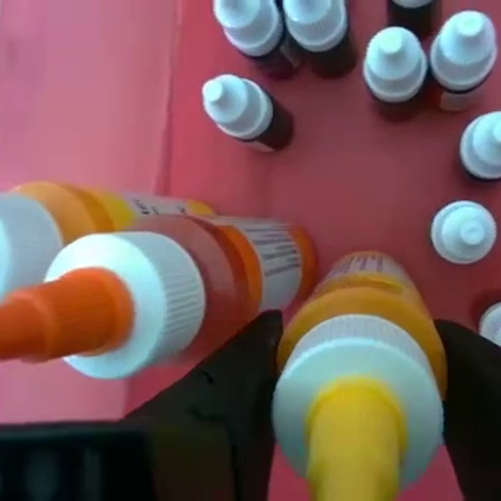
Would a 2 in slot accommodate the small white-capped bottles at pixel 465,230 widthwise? yes
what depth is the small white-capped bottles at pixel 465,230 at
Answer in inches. 4.9 in
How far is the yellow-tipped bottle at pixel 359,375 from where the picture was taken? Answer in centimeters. 7.1 cm
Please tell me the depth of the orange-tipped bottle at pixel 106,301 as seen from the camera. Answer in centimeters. 7.6 cm
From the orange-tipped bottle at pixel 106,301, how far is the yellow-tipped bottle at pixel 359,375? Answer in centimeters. 4.4 cm
